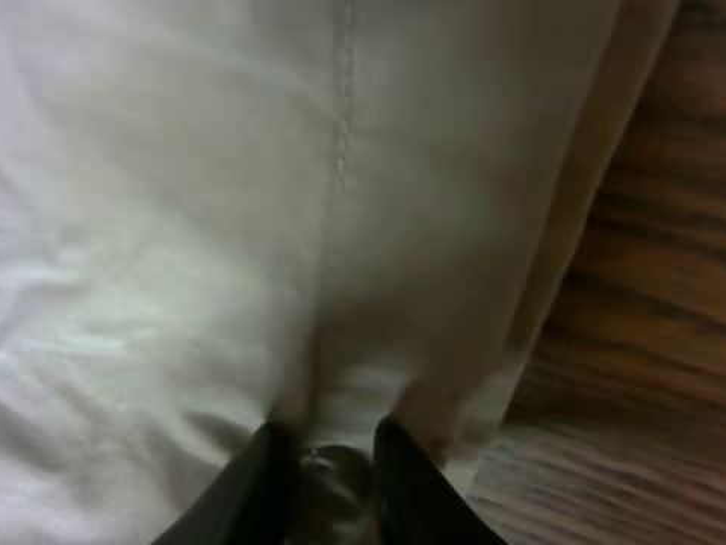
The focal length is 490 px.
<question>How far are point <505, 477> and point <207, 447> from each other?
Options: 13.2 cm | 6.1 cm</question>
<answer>6.1 cm</answer>
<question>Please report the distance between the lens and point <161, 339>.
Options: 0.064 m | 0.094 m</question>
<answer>0.094 m</answer>
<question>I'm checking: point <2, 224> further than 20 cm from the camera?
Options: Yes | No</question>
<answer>No</answer>
